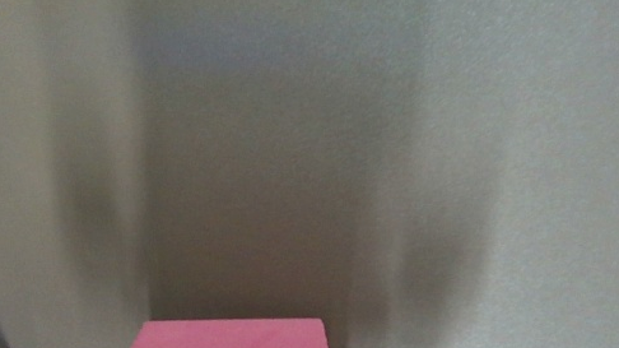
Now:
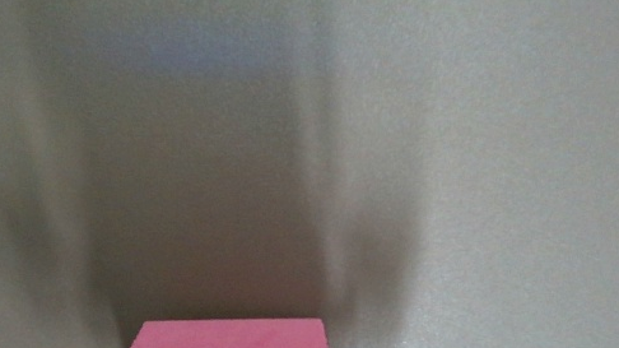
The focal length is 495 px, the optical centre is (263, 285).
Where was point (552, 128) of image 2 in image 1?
[587, 298]
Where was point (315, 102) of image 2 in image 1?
[363, 245]
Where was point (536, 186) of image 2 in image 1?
out of view
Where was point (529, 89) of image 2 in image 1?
[567, 261]
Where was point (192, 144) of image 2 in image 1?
[248, 265]
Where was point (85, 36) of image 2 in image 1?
[166, 163]
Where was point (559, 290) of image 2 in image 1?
out of view
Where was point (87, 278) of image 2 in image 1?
out of view
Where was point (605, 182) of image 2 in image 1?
out of view
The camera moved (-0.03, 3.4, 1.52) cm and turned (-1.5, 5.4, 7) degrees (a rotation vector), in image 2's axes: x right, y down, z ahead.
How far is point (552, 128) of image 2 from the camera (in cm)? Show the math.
Match in image 1: (587, 298)
Lens distortion: small
Without the rotation = (587, 298) rotated by (1.5, -5.4, -7) degrees = (523, 250)
Parallax in y = 250 - 128 = 122 px
Pixels from centre = 250 - 285 = -35 px
Depth = (focal length · move down - pixels from centre · move ahead) / parallax = (495 · 3.4 - (-35) · 1.52) / 122 = (1683 - (-53.2)) / 122 = 1736.2 / 122 = 14.2 cm
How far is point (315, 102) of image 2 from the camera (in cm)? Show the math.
Match in image 1: (363, 245)
Lens distortion: small
Without the rotation = (363, 245) rotated by (1.5, -5.4, -7) degrees = (309, 224)
Parallax in y = 224 - 102 = 122 px
Pixels from centre = 224 - 285 = -61 px
Depth = (focal length · move down - pixels from centre · move ahead) / parallax = (495 · 3.4 - (-61) · 1.52) / 122 = (1683 - (-92.72)) / 122 = 1775.72 / 122 = 14.6 cm
